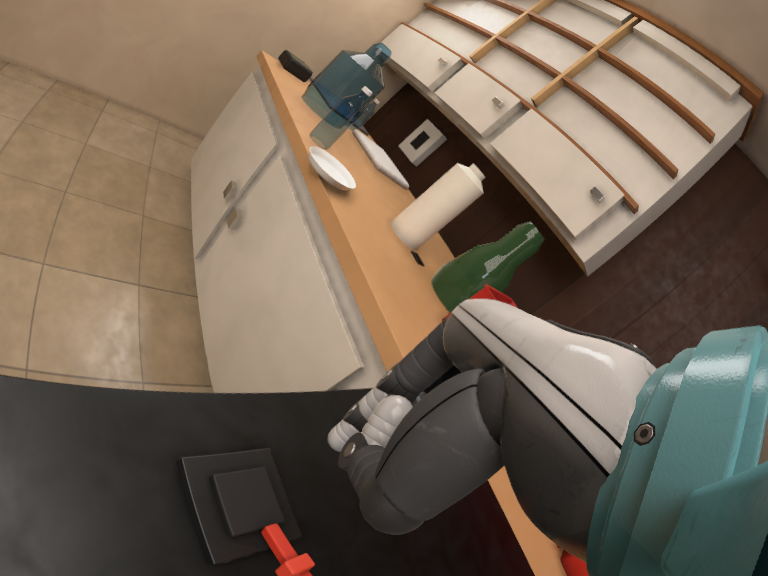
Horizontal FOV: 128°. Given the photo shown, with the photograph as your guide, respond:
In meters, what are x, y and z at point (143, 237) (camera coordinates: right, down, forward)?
(-1.154, -0.242, 1.364)

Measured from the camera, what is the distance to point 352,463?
0.115m

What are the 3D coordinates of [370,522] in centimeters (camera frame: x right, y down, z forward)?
(-0.4, 7.0, 8.7)

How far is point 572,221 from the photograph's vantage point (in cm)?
120.8

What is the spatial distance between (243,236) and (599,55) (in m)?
1.868

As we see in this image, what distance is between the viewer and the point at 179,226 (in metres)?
1.601

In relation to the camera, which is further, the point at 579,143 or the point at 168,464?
the point at 579,143

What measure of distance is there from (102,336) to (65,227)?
0.553 metres

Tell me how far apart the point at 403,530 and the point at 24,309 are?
1409 millimetres

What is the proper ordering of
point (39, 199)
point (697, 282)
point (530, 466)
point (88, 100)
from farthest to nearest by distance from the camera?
point (88, 100) → point (697, 282) → point (39, 199) → point (530, 466)

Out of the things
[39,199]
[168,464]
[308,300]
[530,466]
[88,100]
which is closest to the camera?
[530,466]

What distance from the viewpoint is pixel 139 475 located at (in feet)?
0.624

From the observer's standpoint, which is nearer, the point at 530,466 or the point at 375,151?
the point at 530,466

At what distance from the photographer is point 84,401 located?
0.188 meters

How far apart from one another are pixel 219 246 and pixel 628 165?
1733 millimetres

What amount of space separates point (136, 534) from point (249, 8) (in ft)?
8.396

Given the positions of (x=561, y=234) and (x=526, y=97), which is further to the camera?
(x=526, y=97)

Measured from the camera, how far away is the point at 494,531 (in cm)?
46.0

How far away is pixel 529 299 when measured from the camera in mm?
1733

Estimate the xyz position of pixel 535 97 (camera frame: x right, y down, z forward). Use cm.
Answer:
(72.8, -91.5, 137.2)

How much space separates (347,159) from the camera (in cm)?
127.7

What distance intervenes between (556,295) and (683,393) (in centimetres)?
182.4

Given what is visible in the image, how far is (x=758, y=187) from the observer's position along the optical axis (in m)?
0.973
